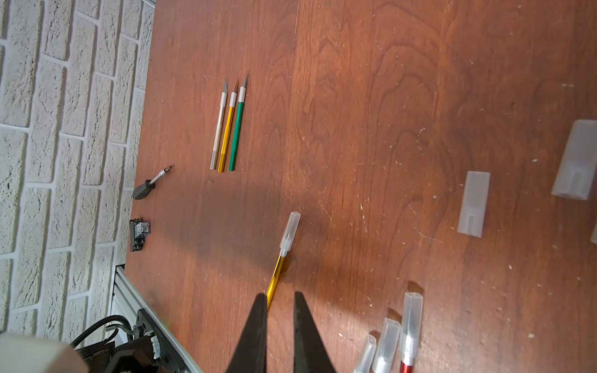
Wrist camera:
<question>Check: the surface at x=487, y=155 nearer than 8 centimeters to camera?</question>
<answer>no</answer>
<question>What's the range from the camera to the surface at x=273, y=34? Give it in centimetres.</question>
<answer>29 centimeters</answer>
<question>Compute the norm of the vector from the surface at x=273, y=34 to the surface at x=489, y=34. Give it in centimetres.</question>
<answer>23 centimeters</answer>
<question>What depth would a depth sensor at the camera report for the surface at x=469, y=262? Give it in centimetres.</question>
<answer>16 centimeters</answer>
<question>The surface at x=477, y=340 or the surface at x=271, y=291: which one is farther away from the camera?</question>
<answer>the surface at x=271, y=291</answer>
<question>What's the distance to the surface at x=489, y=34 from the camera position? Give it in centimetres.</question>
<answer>16 centimeters</answer>
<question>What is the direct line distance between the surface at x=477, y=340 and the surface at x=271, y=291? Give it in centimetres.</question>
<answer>18 centimeters</answer>
